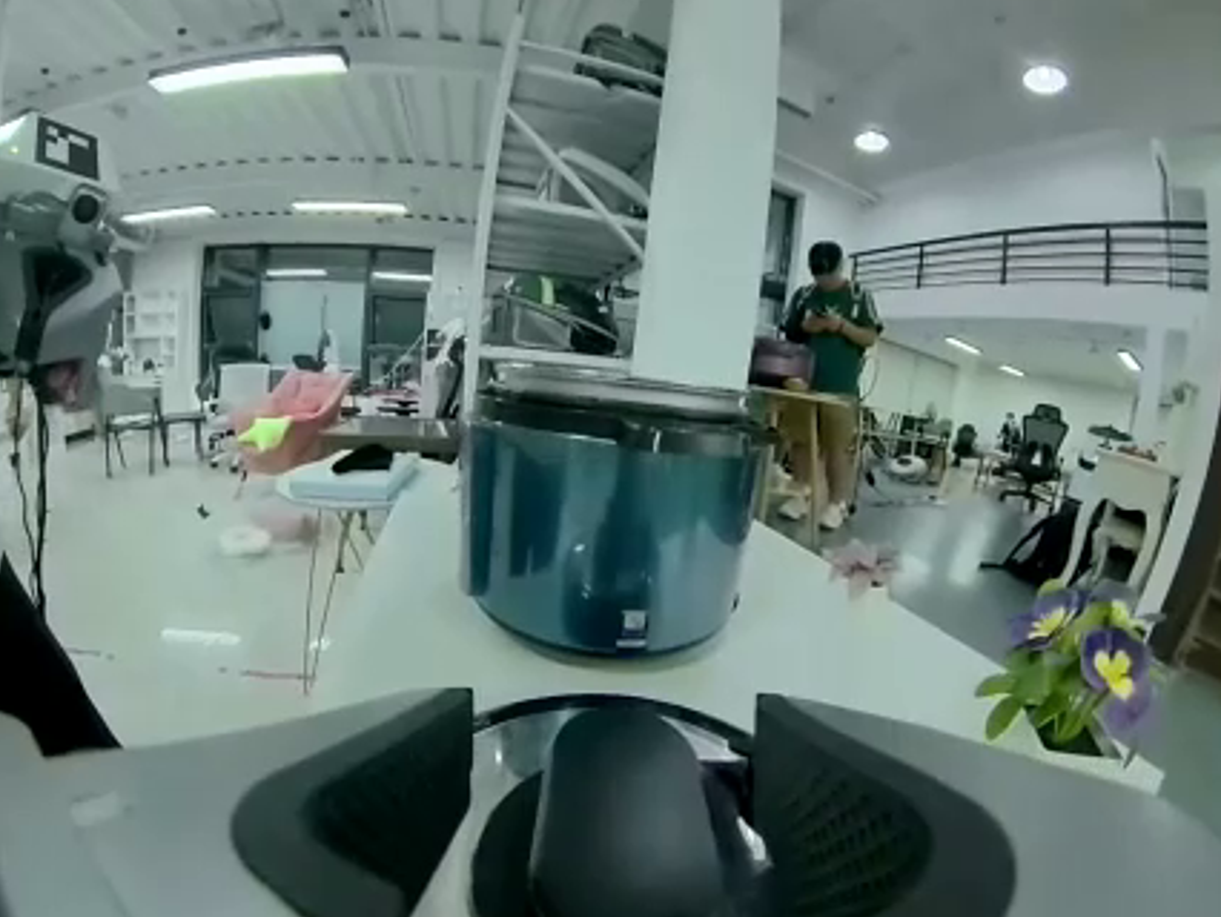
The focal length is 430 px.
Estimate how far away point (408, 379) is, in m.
5.297
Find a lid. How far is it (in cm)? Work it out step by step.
Pixel: (523, 379)
Opposite edges: (498, 377), (749, 405)
Apparent size = sqrt((749 - 498)**2 + (405 - 377)**2) = 253 px
True size ~ 17.8 cm
Depth = focal length * true size / apparent size = 430 * 17.8 / 253 = 30.3 cm
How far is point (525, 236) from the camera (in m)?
1.344
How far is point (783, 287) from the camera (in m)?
6.587
